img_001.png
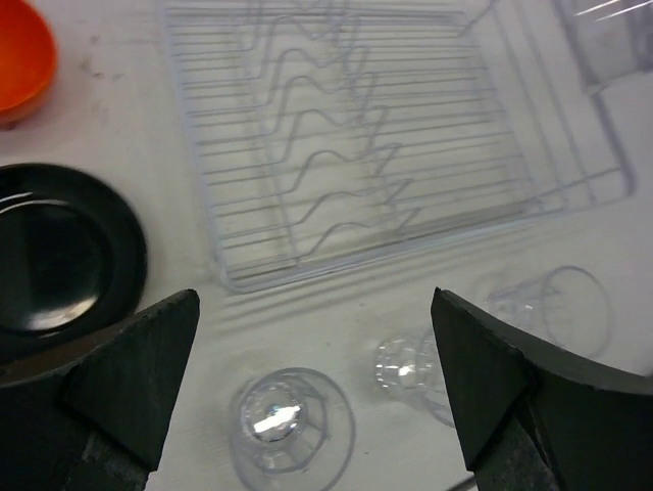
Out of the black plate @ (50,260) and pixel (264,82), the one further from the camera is pixel (264,82).
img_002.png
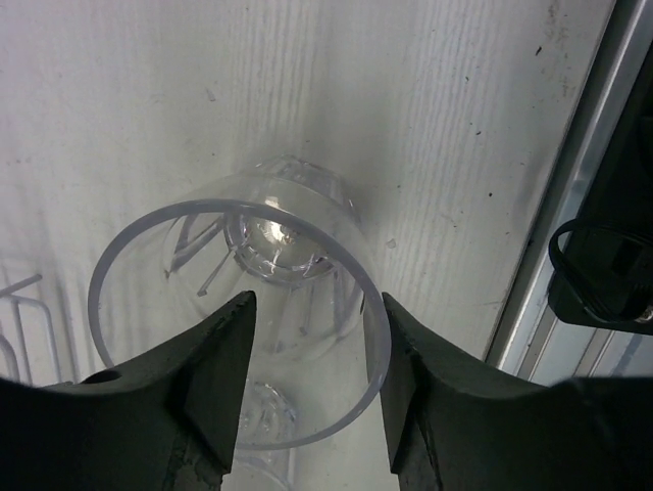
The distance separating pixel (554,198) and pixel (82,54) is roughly 21 cm.
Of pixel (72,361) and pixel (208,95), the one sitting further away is pixel (72,361).
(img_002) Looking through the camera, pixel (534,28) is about 15 cm away.
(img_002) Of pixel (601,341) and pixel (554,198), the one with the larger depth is pixel (601,341).
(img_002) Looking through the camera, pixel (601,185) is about 16 cm away.
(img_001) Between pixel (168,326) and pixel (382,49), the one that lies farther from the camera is pixel (382,49).
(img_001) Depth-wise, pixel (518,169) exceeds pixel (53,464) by 41 cm.
